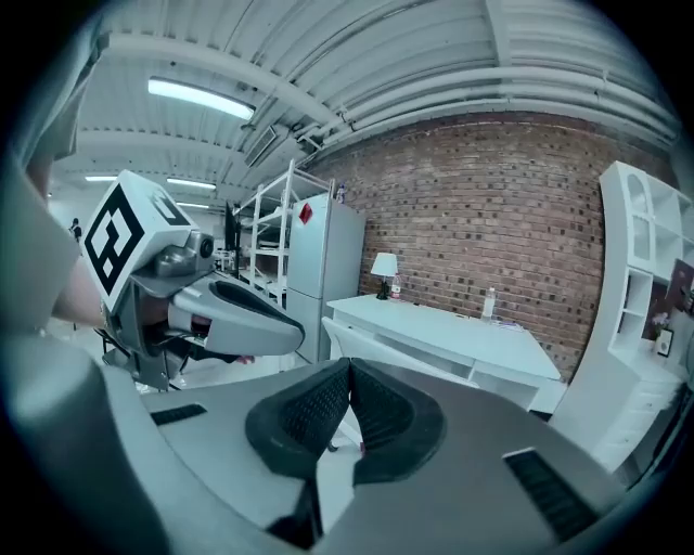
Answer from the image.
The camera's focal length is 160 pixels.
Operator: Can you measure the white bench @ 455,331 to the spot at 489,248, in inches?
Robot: approx. 28.7in
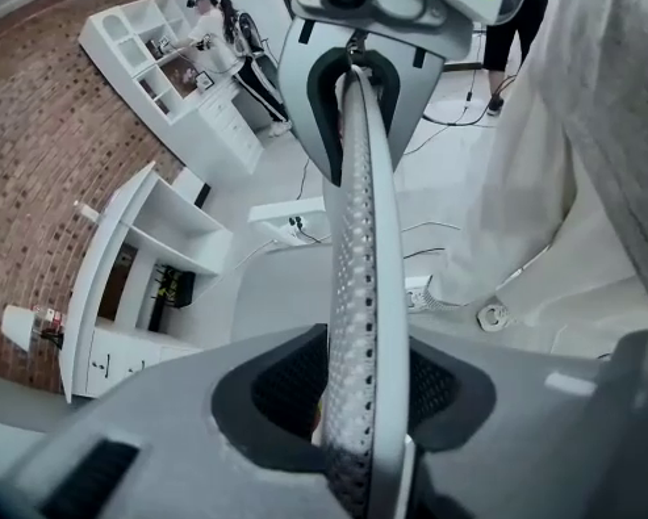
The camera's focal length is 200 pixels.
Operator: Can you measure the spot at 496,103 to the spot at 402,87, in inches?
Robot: approx. 70.5in
